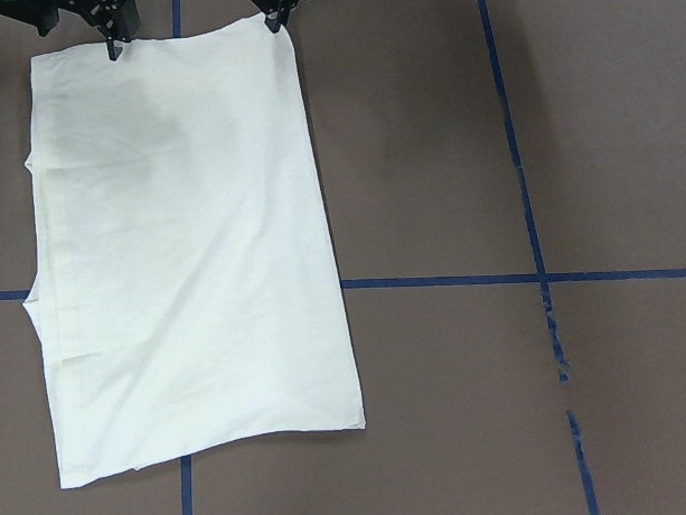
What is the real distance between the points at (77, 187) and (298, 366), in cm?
31.7
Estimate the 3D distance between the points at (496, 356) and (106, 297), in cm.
41.8
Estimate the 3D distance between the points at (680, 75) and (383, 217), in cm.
44.4
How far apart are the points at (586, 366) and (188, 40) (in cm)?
58.1
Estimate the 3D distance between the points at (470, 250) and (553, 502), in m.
0.267
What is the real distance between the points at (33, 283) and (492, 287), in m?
0.500
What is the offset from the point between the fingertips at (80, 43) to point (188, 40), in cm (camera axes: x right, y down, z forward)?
12.4, -1.2, 4.7
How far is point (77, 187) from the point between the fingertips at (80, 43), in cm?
16.9
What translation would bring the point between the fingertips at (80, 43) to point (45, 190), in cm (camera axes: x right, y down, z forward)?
-3.0, 17.2, -4.2
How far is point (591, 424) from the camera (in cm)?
79.0
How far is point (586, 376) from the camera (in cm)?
81.5
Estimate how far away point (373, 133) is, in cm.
92.3
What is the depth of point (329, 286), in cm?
82.4
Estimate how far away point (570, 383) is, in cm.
81.0
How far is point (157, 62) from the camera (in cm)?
92.8
